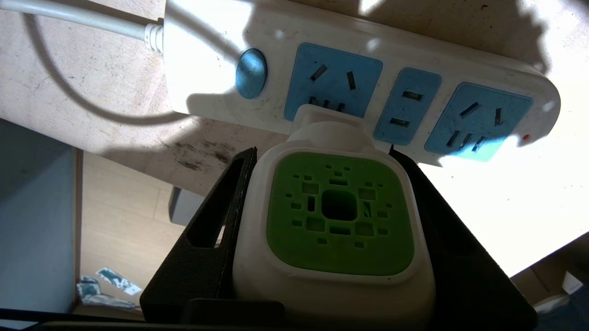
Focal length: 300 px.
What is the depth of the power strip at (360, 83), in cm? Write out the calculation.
Real size ~ 17.2 cm
Endpoints: (164, 42), (554, 124)
Size in the image = sqrt((554 - 164)**2 + (124 - 42)**2) = 399 px
Distance = focal length * real size / size in the image = 300 * 17.2 / 399 = 12.9 cm
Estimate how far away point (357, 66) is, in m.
0.120
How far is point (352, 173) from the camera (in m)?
0.093
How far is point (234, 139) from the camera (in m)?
0.171
